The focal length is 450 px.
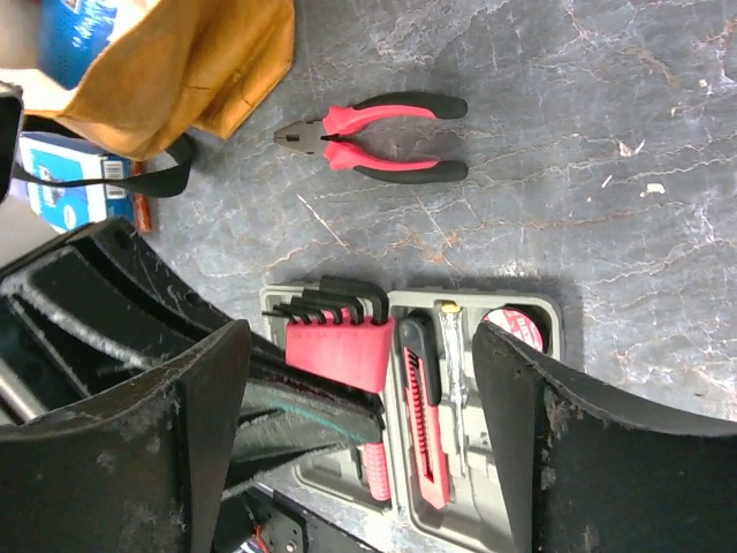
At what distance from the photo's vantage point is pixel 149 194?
15.06 inches

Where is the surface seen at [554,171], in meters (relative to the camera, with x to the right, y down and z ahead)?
(0.109, -0.062, 0.260)

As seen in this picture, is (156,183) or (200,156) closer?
(156,183)

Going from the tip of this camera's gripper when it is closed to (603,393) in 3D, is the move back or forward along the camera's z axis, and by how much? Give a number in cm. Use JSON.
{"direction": "back", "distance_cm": 6.3}

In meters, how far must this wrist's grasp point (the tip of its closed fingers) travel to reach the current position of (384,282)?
0.20

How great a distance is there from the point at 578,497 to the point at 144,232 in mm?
557

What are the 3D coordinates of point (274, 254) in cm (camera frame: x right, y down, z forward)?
(-8.4, -2.2, 41.4)

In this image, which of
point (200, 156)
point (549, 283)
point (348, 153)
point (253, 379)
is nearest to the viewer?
point (253, 379)

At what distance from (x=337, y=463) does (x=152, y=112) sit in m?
0.33

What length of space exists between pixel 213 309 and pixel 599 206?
21.1cm

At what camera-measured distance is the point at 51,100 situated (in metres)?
0.23

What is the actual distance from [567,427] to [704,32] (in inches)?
8.86

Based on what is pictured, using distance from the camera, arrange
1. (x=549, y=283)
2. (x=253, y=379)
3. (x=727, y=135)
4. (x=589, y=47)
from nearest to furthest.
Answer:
(x=253, y=379) → (x=727, y=135) → (x=589, y=47) → (x=549, y=283)

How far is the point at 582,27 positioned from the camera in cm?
23.5

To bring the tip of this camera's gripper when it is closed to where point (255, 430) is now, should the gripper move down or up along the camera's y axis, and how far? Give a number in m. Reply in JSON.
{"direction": "down", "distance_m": 0.038}

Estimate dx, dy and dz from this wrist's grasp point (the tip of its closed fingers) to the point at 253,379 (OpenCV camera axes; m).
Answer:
(-0.036, 0.016, 0.002)

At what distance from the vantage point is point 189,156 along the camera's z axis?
16.88 inches

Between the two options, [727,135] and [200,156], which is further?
[200,156]

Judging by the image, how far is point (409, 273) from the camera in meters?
0.34

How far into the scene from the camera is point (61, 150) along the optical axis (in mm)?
493

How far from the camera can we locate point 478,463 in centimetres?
31.9

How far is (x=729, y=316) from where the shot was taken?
229 millimetres

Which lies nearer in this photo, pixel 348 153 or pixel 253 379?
pixel 253 379

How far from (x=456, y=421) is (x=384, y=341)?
0.656 feet

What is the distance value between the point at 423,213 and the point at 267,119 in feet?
0.54

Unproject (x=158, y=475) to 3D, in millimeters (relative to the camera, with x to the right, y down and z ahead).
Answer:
(-39, 37, 83)

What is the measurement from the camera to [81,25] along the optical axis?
32.6cm
